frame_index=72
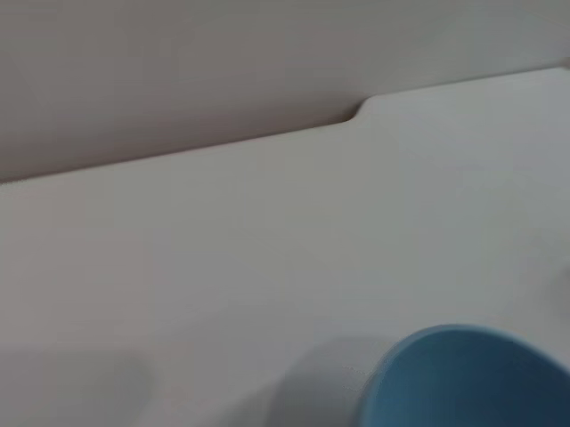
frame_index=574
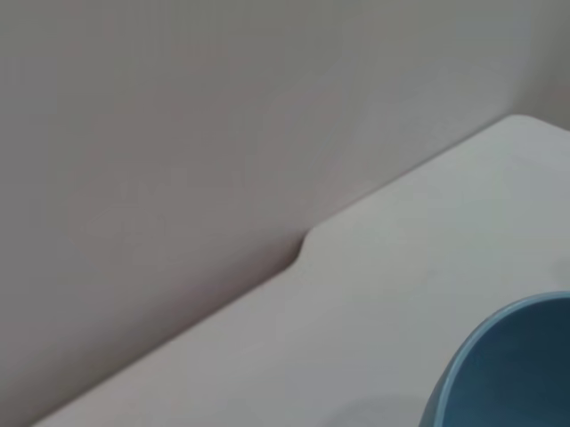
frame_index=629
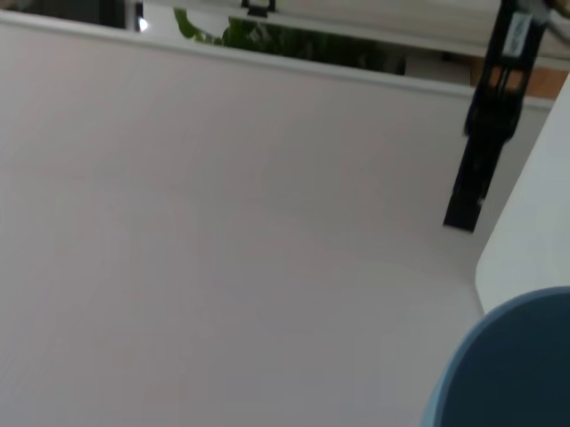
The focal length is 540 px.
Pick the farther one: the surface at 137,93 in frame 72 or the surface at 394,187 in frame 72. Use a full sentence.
Of the surface at 137,93 in frame 72 and the surface at 394,187 in frame 72, the one sitting further away is the surface at 394,187 in frame 72.
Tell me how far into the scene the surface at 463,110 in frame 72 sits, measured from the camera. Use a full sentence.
The surface at 463,110 in frame 72 has a depth from the camera of 21.8 in.
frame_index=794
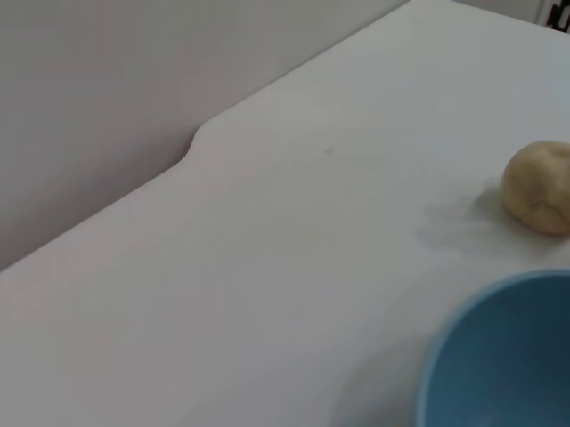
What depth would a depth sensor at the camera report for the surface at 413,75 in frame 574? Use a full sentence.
From the lens, the surface at 413,75 in frame 574 is about 18.3 in away.
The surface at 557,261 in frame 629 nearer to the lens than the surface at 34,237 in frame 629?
Yes.
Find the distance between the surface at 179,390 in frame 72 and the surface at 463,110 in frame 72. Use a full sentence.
distance from the surface at 179,390 in frame 72 to the surface at 463,110 in frame 72 is roughly 16.4 in
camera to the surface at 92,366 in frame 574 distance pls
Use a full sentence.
The depth of the surface at 92,366 in frame 574 is 14.6 in.
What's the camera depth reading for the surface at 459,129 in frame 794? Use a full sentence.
The z-distance from the camera to the surface at 459,129 in frame 794 is 17.4 in.
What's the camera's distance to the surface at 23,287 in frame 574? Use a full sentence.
As far as I can tell, the surface at 23,287 in frame 574 is 11.8 in from the camera.
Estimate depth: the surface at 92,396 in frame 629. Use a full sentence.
The range from the camera to the surface at 92,396 in frame 629 is 20.3 in.
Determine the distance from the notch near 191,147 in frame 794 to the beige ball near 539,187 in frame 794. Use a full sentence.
The distance from the notch near 191,147 in frame 794 to the beige ball near 539,187 in frame 794 is 9.7 in.
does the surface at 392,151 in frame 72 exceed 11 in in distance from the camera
Yes.
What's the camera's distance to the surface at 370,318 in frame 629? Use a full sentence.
The camera's distance to the surface at 370,318 in frame 629 comes out to 25.2 in.
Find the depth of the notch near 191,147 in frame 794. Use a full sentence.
Along the camera's viewing axis, the notch near 191,147 in frame 794 is 16.6 in out.
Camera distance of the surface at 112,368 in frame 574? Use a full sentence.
The range from the camera to the surface at 112,368 in frame 574 is 15.2 in.
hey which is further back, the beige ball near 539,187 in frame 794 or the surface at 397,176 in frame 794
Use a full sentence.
Between the beige ball near 539,187 in frame 794 and the surface at 397,176 in frame 794, the greater distance from the camera belongs to the surface at 397,176 in frame 794.
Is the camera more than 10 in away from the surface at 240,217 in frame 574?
Yes.
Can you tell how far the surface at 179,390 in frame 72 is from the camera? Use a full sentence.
The surface at 179,390 in frame 72 sits 10.6 in from the camera.
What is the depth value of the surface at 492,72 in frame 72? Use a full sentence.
The depth at the surface at 492,72 in frame 72 is 23.6 in.
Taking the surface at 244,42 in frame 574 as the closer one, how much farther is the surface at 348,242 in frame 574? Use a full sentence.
The depth gap between the surface at 244,42 in frame 574 and the farther surface at 348,242 in frame 574 is 6.1 in.
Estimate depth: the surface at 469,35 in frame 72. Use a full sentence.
Relative to the camera, the surface at 469,35 in frame 72 sits at a depth of 19.6 in.
